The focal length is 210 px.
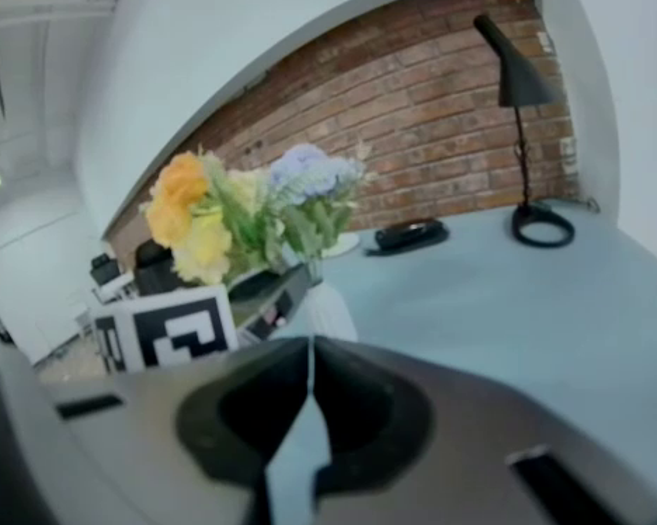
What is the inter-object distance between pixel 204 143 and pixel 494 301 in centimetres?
123.7

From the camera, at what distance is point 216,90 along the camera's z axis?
54.4 cm

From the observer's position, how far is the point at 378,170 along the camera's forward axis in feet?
2.104

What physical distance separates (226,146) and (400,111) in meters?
0.755

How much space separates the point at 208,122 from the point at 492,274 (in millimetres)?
1191

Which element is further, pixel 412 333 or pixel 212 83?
pixel 212 83

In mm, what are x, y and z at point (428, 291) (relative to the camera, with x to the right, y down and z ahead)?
(186, 56, 378)

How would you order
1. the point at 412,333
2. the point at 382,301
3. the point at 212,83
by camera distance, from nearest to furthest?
the point at 412,333
the point at 382,301
the point at 212,83

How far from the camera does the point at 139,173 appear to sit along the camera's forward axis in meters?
1.016

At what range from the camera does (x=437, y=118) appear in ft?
1.621

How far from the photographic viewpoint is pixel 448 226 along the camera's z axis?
563mm

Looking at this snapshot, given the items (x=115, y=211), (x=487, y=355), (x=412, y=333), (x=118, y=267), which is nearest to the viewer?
(x=487, y=355)

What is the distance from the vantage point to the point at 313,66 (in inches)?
20.43

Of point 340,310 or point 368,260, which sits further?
point 368,260

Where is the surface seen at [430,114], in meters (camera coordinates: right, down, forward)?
(0.306, -0.417, 0.495)

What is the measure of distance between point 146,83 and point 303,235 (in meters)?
1.332

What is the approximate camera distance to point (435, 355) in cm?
26.6

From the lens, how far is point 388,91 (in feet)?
1.642

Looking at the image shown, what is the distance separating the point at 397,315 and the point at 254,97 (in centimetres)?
88.3

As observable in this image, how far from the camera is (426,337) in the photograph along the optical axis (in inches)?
11.69

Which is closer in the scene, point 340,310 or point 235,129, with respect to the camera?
point 340,310

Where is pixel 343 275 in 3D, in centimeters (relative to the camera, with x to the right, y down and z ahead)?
(3.7, 3.3, 52.4)

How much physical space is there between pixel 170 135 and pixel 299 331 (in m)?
1.076
